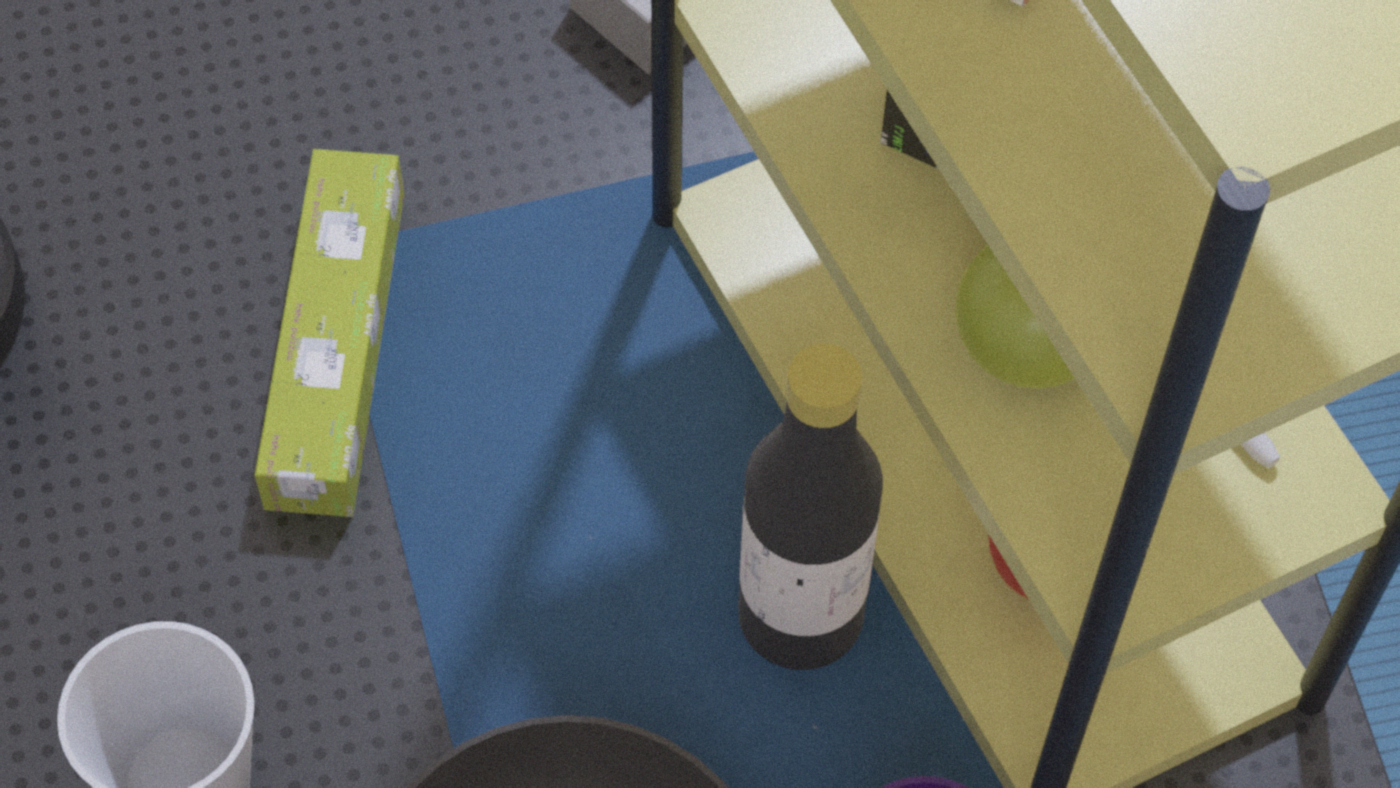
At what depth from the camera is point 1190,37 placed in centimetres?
85.5

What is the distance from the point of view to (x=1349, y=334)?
3.311 feet

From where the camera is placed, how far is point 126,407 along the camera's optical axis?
140.9 cm

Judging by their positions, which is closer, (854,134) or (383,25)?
(854,134)

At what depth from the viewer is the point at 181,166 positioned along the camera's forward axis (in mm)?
1478

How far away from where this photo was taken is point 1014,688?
1.32 metres

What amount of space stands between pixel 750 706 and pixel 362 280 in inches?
11.24

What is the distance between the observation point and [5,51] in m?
1.51

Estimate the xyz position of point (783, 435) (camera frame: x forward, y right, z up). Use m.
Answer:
(1.194, 0.035, -0.017)

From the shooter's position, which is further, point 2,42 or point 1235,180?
point 2,42

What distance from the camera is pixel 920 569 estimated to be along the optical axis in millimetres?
1351

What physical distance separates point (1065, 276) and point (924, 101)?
0.09 metres

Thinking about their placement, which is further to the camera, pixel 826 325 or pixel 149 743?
pixel 826 325

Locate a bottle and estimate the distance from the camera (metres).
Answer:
[810,519], 1.214 metres

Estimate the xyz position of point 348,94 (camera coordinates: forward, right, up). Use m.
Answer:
(1.501, -0.185, 0.158)

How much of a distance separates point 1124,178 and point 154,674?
51.2 centimetres

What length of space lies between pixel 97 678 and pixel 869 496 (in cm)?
35.1

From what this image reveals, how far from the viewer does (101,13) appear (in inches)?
60.01
